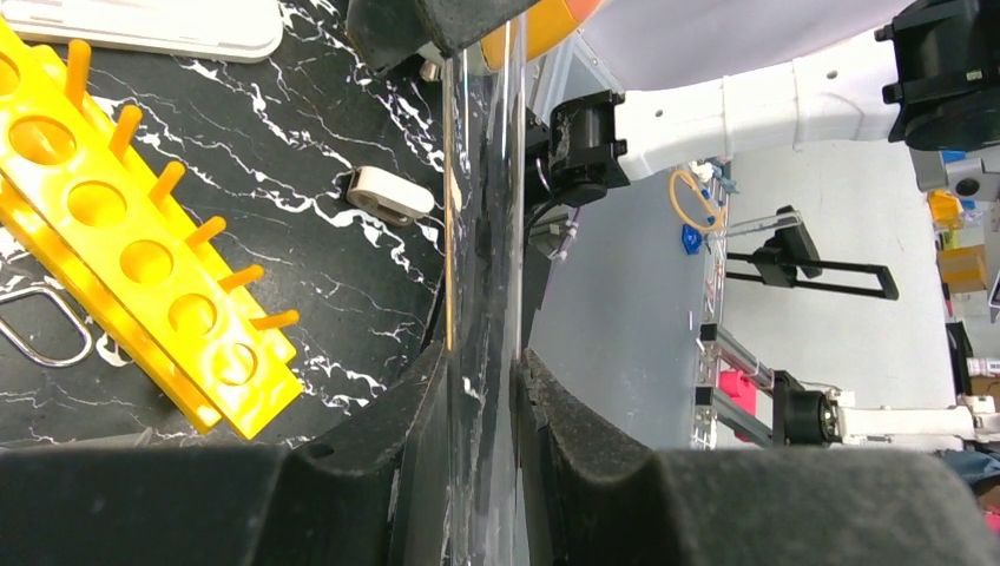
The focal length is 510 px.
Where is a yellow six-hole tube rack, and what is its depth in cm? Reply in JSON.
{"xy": [92, 212], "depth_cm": 22.9}
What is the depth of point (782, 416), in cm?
97.4
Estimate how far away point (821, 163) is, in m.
2.392
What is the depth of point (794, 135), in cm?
38.0
